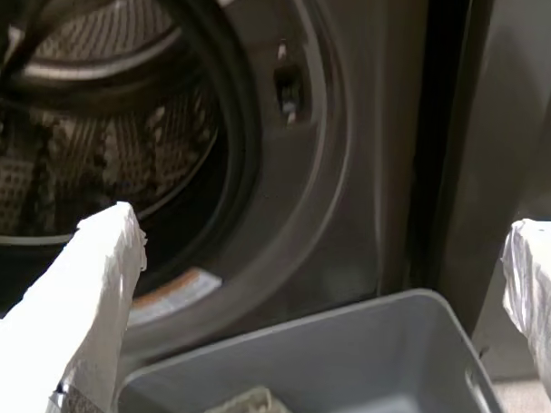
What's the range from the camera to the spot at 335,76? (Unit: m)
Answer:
Roughly 0.392 m.
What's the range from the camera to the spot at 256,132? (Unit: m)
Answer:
Roughly 0.450 m.
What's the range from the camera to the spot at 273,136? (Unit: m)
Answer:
Roughly 0.451 m.
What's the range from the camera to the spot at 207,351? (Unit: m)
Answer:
Roughly 0.599 m.
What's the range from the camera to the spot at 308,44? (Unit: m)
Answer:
Roughly 0.370 m.
